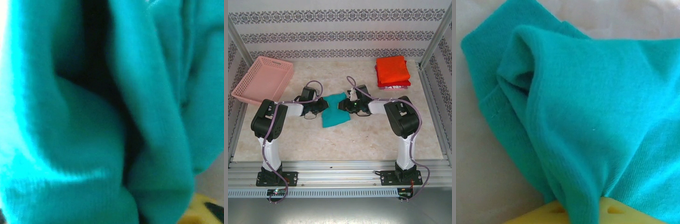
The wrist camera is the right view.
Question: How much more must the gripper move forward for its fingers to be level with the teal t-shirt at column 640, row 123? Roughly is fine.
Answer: The teal t-shirt at column 640, row 123: 2 centimetres.

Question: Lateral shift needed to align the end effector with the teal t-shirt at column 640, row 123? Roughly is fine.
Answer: Around 2 centimetres to the right.

